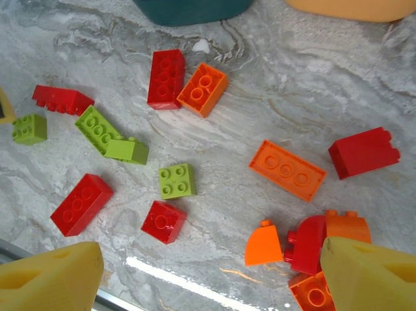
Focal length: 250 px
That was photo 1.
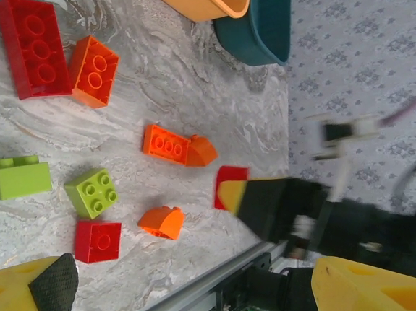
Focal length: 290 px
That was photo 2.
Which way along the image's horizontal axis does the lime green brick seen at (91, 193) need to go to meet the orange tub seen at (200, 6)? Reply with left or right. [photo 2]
right
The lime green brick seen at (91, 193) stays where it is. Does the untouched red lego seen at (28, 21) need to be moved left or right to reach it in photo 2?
right
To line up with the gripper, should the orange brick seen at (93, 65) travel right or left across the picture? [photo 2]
right
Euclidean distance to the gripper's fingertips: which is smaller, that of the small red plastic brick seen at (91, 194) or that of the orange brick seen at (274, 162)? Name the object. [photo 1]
orange brick
